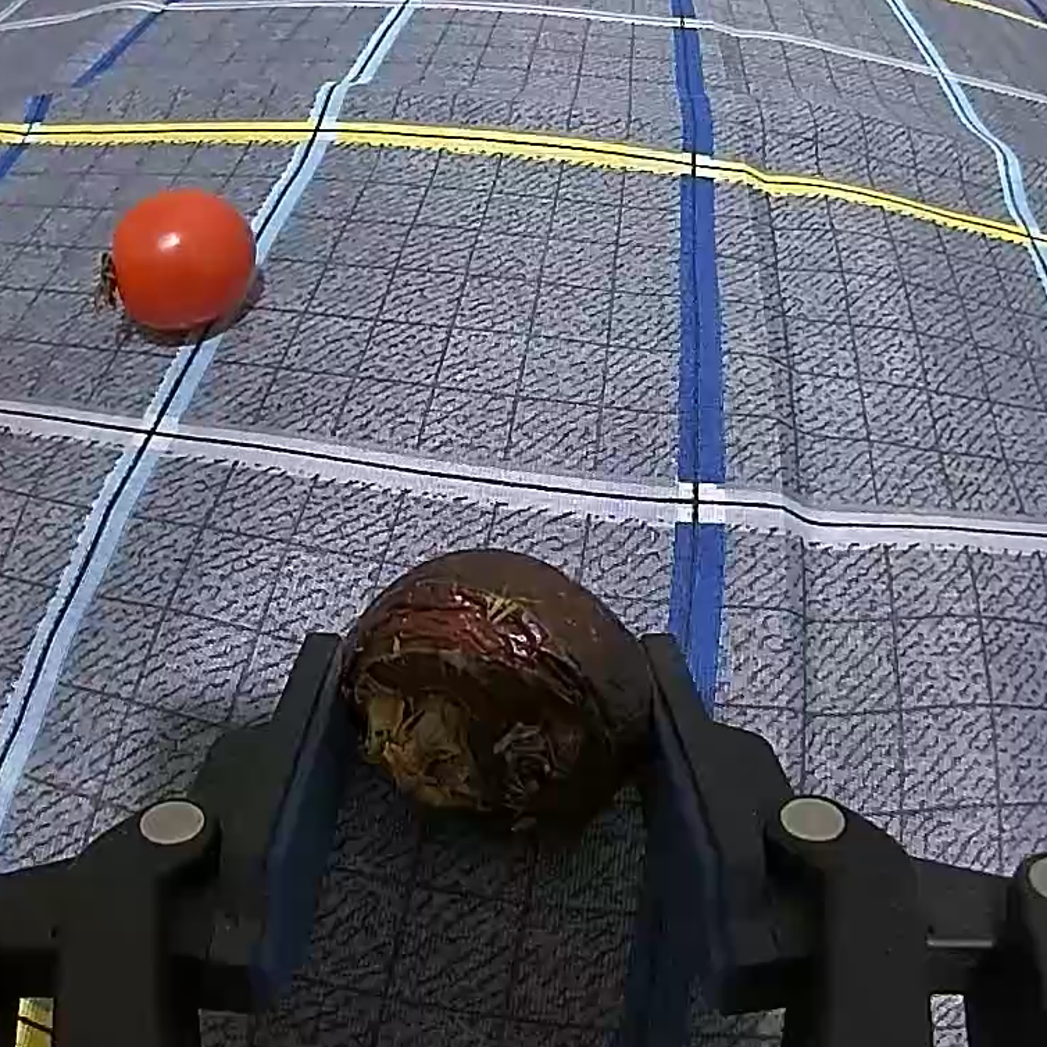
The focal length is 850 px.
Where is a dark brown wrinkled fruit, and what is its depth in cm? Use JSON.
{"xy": [493, 704], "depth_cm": 9.1}
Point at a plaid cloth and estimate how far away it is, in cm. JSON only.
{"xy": [771, 278], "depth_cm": 18.6}
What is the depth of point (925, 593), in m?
0.13
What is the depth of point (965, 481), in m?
0.15
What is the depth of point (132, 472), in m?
0.15
